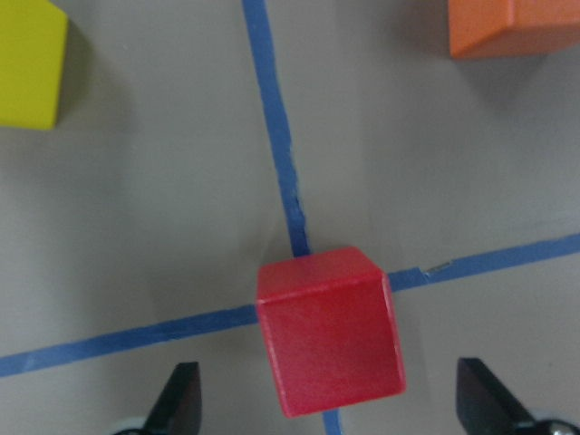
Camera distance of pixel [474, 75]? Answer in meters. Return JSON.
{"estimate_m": 0.244}
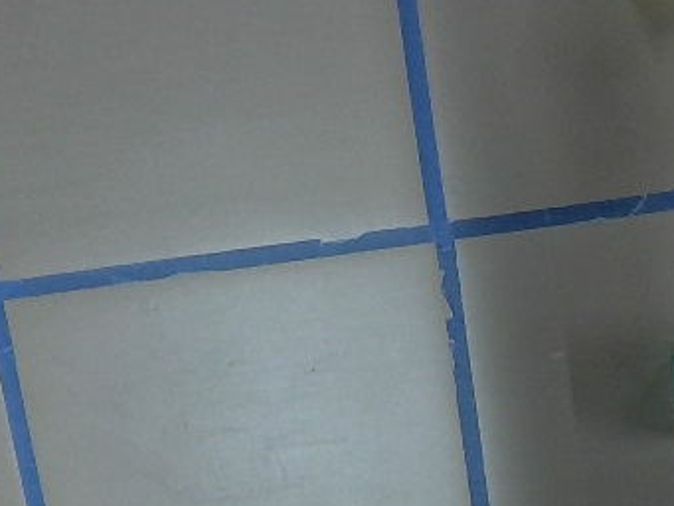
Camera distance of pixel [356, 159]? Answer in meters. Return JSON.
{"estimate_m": 0.477}
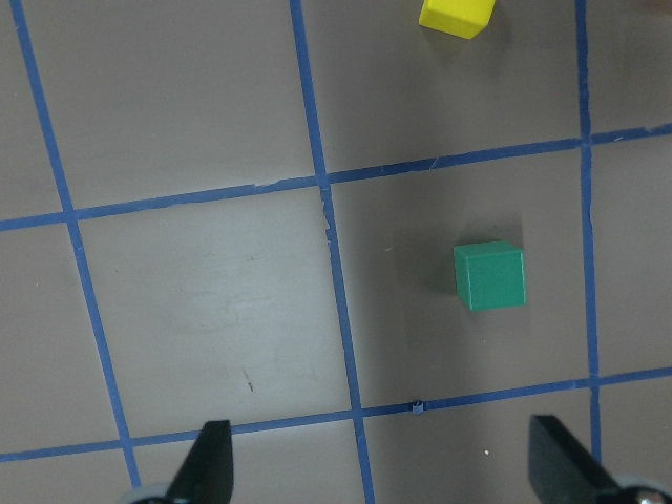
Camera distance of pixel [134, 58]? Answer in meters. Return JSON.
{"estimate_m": 0.430}
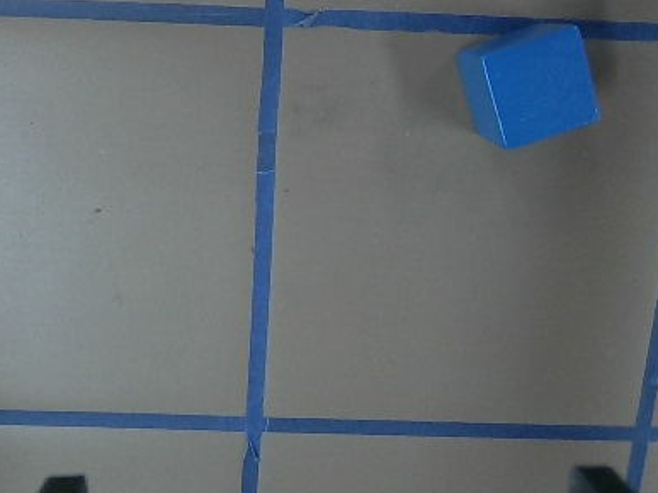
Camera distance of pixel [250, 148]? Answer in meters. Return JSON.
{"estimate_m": 0.434}
